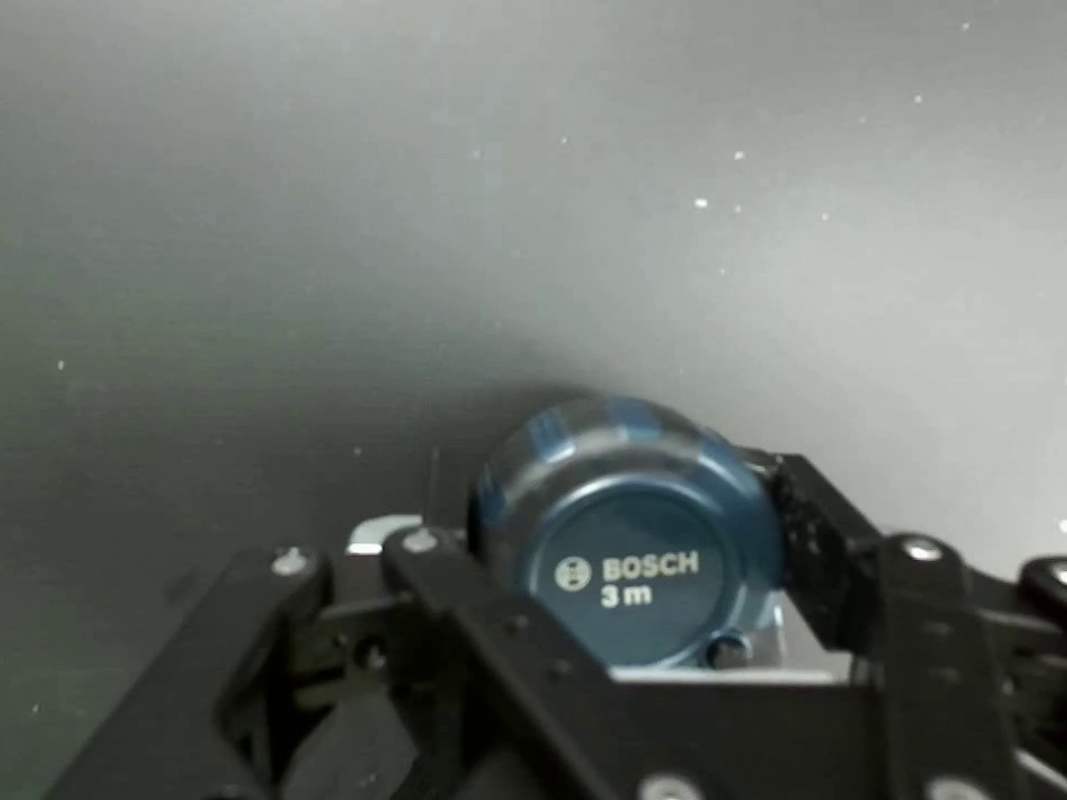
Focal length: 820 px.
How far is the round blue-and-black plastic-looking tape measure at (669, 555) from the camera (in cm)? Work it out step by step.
Actual size ≈ 5.9 cm
Edges: (514, 433), (760, 626)
Apparent size = √((760 - 514)² + (626 - 433)²) = 313 px
Distance = focal length × actual size / apparent size = 820 × 5.9 / 313 = 15.5 cm
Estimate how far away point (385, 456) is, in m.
0.189
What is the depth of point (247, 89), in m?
0.177
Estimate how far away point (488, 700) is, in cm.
8.9
